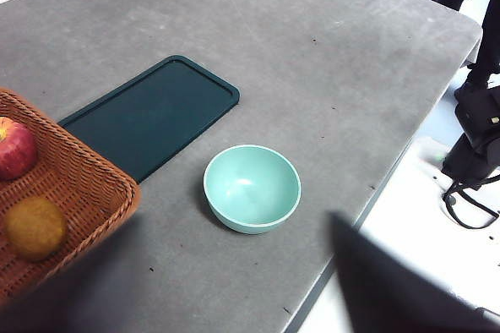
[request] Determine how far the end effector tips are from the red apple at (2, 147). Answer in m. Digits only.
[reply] 0.427
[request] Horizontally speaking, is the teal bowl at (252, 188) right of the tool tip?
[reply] yep
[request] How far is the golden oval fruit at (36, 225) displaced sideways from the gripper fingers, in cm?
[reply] left 21.2
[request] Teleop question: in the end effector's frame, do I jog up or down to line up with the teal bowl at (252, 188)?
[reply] down
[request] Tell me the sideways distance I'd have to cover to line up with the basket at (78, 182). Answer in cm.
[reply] left 19.9
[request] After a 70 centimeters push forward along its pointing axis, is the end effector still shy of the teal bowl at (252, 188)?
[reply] nope
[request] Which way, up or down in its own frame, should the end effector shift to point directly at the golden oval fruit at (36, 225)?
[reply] down
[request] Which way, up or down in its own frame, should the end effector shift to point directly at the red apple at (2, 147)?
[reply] down
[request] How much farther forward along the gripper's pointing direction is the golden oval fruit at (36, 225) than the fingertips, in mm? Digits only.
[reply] 243
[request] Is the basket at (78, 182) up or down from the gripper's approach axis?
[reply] down
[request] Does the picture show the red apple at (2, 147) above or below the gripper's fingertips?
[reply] above
